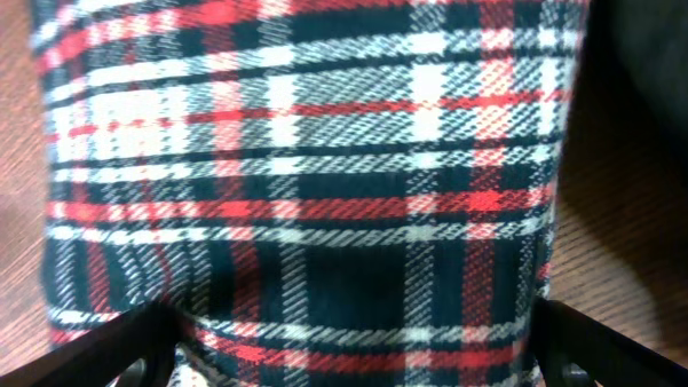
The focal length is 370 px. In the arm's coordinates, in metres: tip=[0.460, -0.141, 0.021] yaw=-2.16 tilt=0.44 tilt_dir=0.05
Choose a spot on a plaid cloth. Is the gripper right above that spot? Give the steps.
Plaid cloth: at (306, 121)
Where the gripper would land: (362, 315)
Error right in the picture ≈ -0.013 m
Error up in the picture ≈ 0.049 m
Picture right, in the arm's axes = (cos(yaw), sin(yaw)) = (cos(-2.16), sin(-2.16)) = (-0.556, -0.831)
Picture up, in the arm's axes = (-sin(yaw), cos(yaw)) = (0.831, -0.556)
Move = error right × picture right + error up × picture up = -0.013 × (-0.556, -0.831) + 0.049 × (0.831, -0.556) = (0.048, -0.016) m
New position = tip + move = (0.460, -0.141) + (0.048, -0.016) = (0.508, -0.157) m
Distance to move = √(0.048² + (-0.016)²) = 0.051 m
Lined up (within 0.02 m)? 0.051 ≥ 0.02, so no
